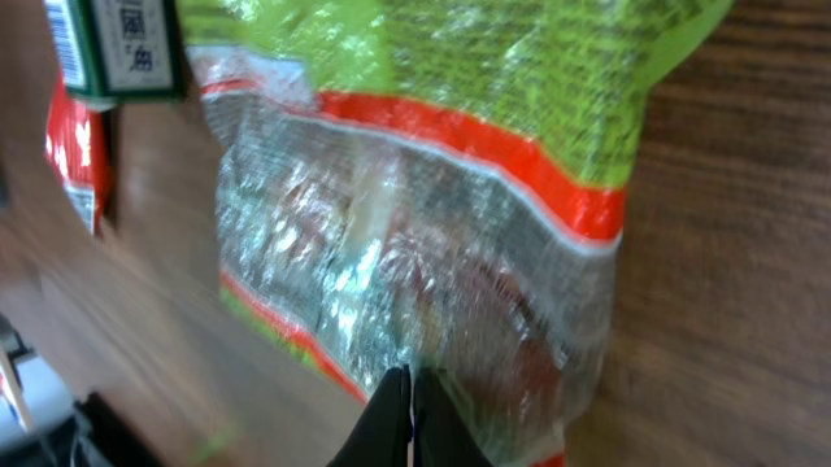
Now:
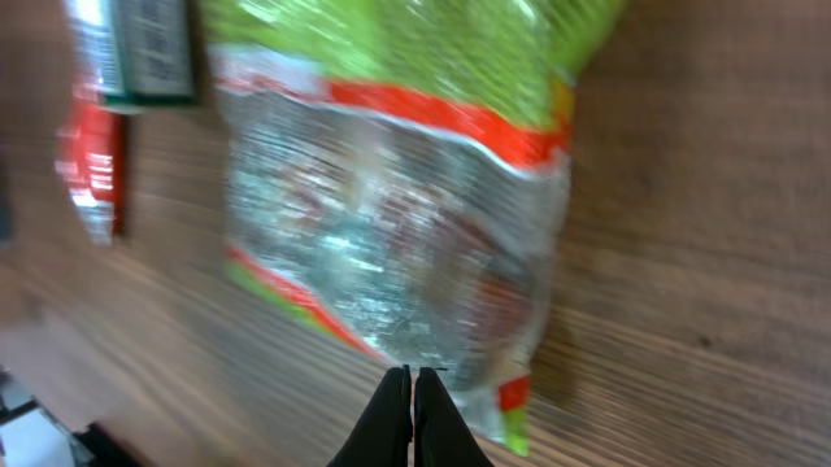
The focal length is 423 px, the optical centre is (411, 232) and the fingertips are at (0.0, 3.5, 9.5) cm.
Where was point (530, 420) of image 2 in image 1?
out of view
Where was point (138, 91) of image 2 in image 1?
[104, 83]
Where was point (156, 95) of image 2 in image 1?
[126, 88]
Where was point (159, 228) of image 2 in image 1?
[148, 223]
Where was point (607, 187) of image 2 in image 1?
[664, 275]
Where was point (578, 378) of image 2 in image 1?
out of view
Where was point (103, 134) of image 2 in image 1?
[84, 125]
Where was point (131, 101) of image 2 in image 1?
[96, 94]
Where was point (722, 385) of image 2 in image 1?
out of view
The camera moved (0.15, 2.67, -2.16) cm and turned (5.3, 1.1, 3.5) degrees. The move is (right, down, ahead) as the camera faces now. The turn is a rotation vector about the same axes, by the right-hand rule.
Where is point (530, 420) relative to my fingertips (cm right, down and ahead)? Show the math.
Match in image 1: out of view, so can't triangulate
Estimated depth: about 14.3 cm
Right of the camera = (x - centre x) * depth / focal length = (530 - 411) * 14.3 / 423 = 4.0 cm
Down from the camera = (y - centre y) * depth / focal length = (420 - 232) * 14.3 / 423 = 6.4 cm
Offset = (right, down, depth) - fingertips = (4.0, 6.4, 14.3) - (0.0, 3.5, 9.5) = (4.0, 2.9, 4.8) cm
Between the fingers? no
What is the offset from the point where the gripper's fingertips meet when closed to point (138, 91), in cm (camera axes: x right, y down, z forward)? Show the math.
Match in image 1: (104, 83)
Lens distortion: small
With the camera's turn undone = (104, 83) rotated by (-5.3, -1.1, -3.5) degrees = (92, 143)
Disparity in y = 143 - 91 = 52 px
Pixels from centre = 143 - 232 = -89 px
Depth = (focal length * move down - pixels from centre * move ahead) / disparity = (423 * 2.67 - (-89) * (-2.16)) / 52 = (1129.41 - 192.24) / 52 = 937.17 / 52 = 18.0 cm
Right of the camera: about -11.8 cm
Down from the camera: about -6.1 cm
Offset = (right, down, depth) - fingertips = (-11.8, -6.1, 18.0) - (0.0, 3.5, 9.5) = (-11.8, -9.6, 8.5) cm
Between the fingers? no
